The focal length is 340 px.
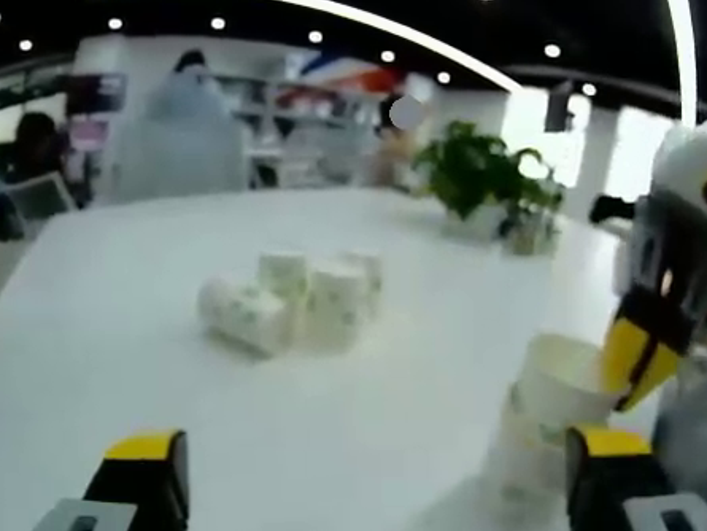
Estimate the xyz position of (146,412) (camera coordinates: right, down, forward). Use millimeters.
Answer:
(-176, 119, 226)

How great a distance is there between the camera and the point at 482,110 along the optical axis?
5417 millimetres

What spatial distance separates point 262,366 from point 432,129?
652.4cm

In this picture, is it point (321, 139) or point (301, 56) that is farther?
point (301, 56)

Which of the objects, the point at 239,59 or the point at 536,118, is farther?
the point at 536,118

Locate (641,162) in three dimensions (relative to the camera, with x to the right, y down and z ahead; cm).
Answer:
(414.4, -160.5, 343.5)

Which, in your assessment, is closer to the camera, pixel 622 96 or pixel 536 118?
pixel 622 96

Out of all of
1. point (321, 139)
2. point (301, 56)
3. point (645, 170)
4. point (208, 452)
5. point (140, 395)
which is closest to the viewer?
point (208, 452)

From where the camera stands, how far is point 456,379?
32.1 cm

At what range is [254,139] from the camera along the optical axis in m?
4.61

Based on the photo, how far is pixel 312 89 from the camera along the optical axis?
484.4 cm

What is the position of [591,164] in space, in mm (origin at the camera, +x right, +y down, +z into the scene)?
(3625, -1633, 4103)

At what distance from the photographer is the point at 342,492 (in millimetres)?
193

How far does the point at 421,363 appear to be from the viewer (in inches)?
13.49

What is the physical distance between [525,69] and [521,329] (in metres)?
5.24

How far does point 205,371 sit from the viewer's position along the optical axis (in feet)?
0.94

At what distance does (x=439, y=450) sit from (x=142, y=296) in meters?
0.41

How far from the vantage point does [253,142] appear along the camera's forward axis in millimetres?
4609

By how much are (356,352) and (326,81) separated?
5522 millimetres

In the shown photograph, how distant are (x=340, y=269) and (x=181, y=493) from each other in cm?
27.5

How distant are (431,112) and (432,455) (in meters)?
6.83

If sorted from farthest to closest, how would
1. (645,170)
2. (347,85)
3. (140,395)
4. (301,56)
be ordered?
(347,85), (301,56), (645,170), (140,395)

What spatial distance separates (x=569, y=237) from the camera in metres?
1.16
